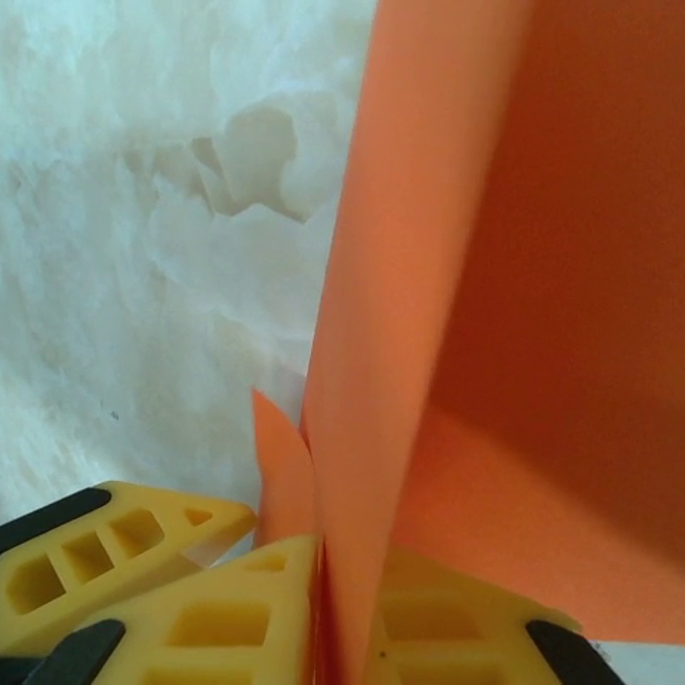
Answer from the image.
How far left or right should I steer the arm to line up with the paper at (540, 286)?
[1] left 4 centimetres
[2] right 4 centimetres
[2] right 4 centimetres
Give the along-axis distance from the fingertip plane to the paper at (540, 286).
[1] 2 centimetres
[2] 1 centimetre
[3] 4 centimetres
[1] 2 centimetres
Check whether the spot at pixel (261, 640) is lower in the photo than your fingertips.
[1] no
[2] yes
[2] yes
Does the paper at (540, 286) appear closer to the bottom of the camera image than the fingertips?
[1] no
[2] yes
[1] no
